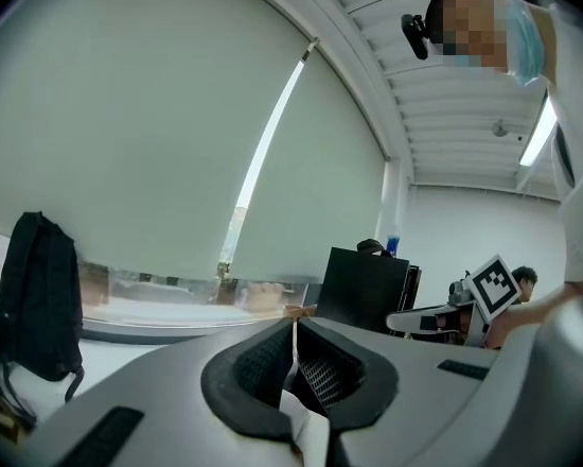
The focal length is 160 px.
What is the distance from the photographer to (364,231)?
1679 millimetres

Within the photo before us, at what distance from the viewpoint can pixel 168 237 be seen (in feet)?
1.663

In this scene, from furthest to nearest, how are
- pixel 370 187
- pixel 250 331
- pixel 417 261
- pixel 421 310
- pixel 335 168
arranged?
1. pixel 417 261
2. pixel 370 187
3. pixel 335 168
4. pixel 421 310
5. pixel 250 331

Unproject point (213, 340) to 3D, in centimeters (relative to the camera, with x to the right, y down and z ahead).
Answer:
(-4.0, 5.4, 6.7)

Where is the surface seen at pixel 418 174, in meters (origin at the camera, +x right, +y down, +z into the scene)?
(2.533, -1.200, 2.602)

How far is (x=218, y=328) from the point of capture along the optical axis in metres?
0.773

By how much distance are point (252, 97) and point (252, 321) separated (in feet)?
4.343

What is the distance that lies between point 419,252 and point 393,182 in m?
1.395

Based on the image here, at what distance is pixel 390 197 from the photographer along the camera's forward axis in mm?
2029

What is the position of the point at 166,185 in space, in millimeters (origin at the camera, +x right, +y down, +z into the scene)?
(-447, -176, 478)

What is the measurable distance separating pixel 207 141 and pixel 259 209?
0.371 meters

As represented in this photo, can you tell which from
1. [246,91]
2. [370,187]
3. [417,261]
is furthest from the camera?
[417,261]

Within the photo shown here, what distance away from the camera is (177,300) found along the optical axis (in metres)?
0.860

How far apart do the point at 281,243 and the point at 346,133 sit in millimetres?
1141

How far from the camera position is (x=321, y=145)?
3.346 ft

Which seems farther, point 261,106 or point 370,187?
point 370,187

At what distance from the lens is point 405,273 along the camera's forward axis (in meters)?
0.525

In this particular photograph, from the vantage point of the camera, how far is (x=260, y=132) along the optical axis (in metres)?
0.706

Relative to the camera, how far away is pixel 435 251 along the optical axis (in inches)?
87.70

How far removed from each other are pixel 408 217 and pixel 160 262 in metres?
3.526

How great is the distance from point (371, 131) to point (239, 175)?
6.157 feet

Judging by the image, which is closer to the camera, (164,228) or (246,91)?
(164,228)

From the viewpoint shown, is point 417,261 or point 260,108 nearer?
point 260,108
